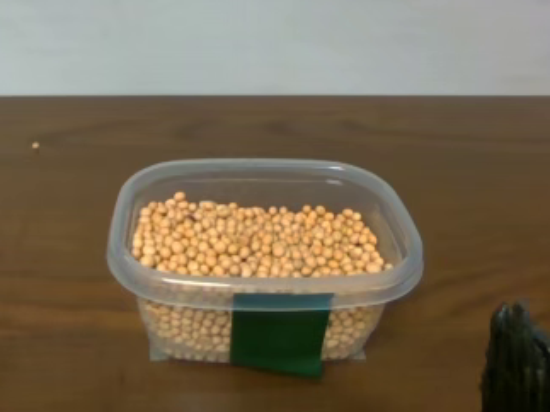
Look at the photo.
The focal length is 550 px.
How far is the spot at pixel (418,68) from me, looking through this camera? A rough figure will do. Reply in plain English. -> About 64 cm from the camera.
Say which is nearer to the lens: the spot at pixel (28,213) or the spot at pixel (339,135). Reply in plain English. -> The spot at pixel (28,213) is closest.
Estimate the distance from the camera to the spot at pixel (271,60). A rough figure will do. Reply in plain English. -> Close to 60 cm.
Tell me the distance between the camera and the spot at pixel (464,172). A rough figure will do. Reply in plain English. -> Around 51 cm.
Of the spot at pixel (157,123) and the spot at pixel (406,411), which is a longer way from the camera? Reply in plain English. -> That's the spot at pixel (157,123).
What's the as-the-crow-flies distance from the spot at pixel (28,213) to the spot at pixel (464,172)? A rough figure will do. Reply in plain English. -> Looks like 37 cm.
